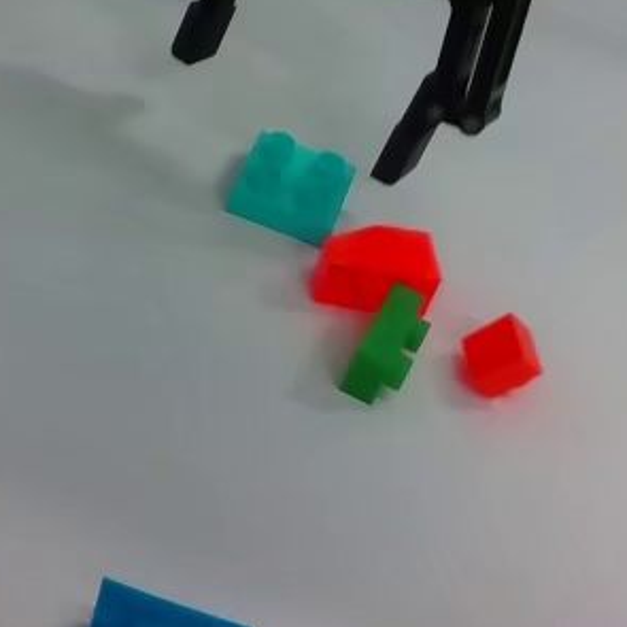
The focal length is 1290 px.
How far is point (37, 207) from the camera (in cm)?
35.5
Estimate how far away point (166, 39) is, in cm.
42.8
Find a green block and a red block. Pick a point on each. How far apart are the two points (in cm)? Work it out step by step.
Green block: at (383, 362), depth ≈ 31.7 cm
Red block: at (364, 262), depth ≈ 34.1 cm
Offset in the image plane ≈ 2.3 cm
Depth offset = 34.1 - 31.7 = 2.4 cm
Straight-line distance = √(offset in the image plane² + depth offset²) = √(2.3² + 2.4²) = 3.3 cm
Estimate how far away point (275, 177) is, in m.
0.367
